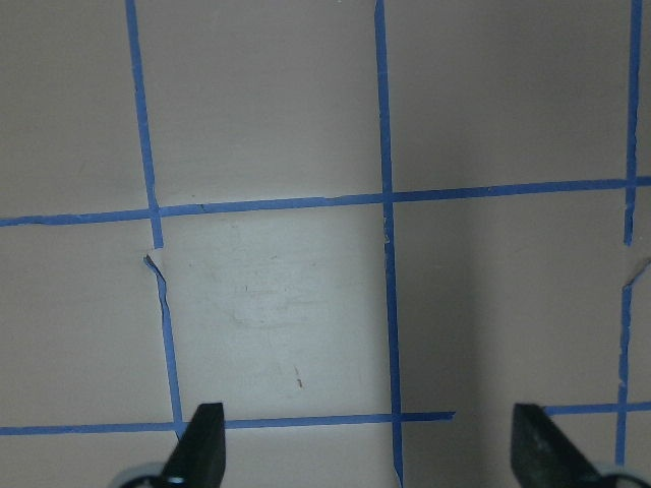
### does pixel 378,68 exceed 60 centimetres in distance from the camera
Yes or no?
no

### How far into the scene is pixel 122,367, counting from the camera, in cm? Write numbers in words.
fifty-one centimetres

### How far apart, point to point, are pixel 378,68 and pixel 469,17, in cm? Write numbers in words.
ten centimetres

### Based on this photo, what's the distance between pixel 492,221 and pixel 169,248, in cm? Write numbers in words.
thirty-three centimetres

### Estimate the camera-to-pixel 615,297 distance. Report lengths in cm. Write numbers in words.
forty-eight centimetres

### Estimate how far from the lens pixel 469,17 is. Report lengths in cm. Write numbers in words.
forty-five centimetres

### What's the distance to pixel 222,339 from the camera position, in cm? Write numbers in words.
fifty centimetres

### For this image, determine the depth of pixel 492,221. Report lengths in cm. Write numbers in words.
forty-eight centimetres

